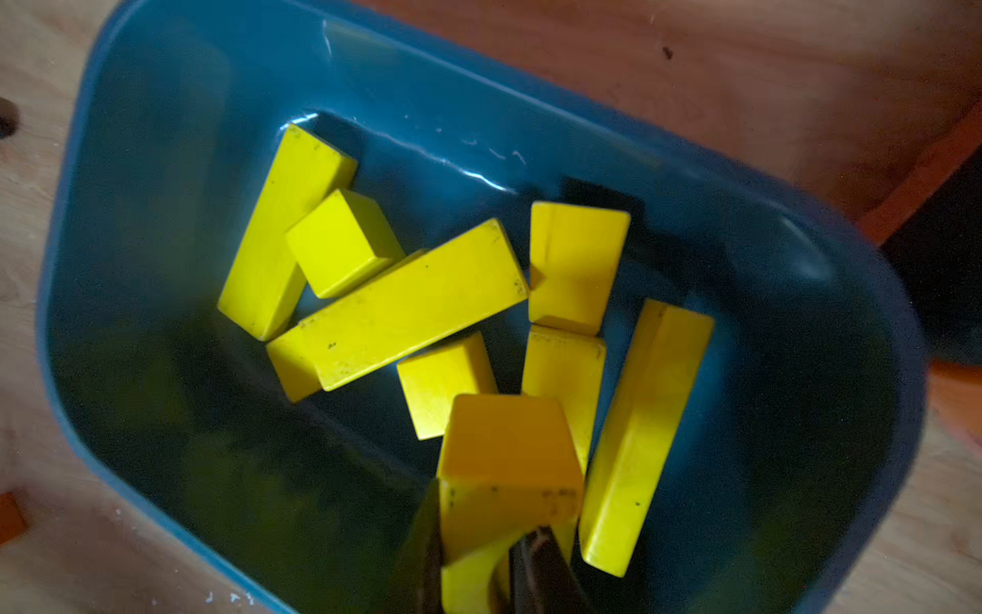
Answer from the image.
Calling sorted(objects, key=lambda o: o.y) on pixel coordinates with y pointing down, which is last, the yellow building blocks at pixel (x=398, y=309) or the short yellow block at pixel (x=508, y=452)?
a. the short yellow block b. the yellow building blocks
a. the short yellow block
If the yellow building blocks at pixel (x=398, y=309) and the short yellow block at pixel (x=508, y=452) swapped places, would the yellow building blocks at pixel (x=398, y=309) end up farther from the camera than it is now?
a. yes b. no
b. no
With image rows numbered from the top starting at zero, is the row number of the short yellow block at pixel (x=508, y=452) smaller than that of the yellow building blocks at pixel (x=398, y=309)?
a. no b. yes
a. no
